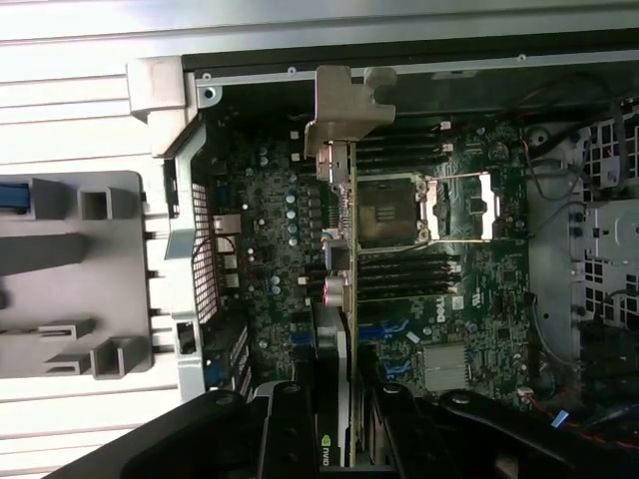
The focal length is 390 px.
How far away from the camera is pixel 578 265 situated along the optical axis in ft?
1.338

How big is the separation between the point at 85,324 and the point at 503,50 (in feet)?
1.401

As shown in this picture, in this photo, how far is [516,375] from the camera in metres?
0.402

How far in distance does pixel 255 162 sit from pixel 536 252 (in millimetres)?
300

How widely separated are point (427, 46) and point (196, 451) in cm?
23.8

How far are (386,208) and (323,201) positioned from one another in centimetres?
6.2

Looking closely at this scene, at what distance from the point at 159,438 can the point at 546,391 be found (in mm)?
433

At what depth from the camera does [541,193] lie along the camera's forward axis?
372 millimetres

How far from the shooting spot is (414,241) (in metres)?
0.387

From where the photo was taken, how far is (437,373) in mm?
394

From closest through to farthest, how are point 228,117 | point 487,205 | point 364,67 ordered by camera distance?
point 364,67
point 228,117
point 487,205

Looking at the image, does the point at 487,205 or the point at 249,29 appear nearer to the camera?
the point at 487,205

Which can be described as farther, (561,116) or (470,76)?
(561,116)

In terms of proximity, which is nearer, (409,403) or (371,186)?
(409,403)

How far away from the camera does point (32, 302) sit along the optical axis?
0.396 meters

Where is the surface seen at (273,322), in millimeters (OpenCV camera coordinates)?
(-45, 78, 392)

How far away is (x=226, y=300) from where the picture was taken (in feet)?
1.195

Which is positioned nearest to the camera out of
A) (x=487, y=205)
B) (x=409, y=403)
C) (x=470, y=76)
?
(x=409, y=403)

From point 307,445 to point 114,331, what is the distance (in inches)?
15.14

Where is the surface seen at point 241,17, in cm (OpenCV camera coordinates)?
(-7.6, -22.5, 38.6)

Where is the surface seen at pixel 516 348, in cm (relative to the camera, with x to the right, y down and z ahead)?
(20.3, 10.7, 40.0)

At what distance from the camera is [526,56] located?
0.771 feet

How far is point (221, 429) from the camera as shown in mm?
94
